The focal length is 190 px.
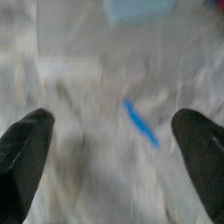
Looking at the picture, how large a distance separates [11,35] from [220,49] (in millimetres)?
992

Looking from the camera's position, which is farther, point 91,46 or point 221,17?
point 221,17

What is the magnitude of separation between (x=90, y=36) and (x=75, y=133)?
447 mm

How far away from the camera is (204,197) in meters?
0.078

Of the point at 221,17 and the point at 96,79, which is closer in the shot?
the point at 96,79

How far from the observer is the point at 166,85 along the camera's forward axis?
0.861 metres

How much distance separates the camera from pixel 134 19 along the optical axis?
0.922 meters

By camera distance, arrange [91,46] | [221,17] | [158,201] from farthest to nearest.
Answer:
[221,17] > [91,46] > [158,201]

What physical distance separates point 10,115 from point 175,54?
771mm

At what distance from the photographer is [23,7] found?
2.761 feet

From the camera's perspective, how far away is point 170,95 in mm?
850

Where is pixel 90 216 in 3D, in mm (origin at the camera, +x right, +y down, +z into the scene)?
(-73, 354, 646)

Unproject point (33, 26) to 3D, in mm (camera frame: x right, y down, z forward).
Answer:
(-350, -381, 824)

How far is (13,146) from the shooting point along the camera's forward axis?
6.1cm

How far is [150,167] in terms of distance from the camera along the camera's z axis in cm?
73.3

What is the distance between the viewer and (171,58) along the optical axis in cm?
90.4

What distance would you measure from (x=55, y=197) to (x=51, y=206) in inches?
1.22

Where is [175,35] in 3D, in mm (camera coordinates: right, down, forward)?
(308, -374, 947)

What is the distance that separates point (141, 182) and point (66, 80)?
497 mm

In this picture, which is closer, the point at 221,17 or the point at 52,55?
the point at 52,55

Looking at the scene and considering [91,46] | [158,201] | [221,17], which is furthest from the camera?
[221,17]

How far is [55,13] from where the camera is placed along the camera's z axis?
33.83 inches

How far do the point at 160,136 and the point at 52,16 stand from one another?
0.712 m
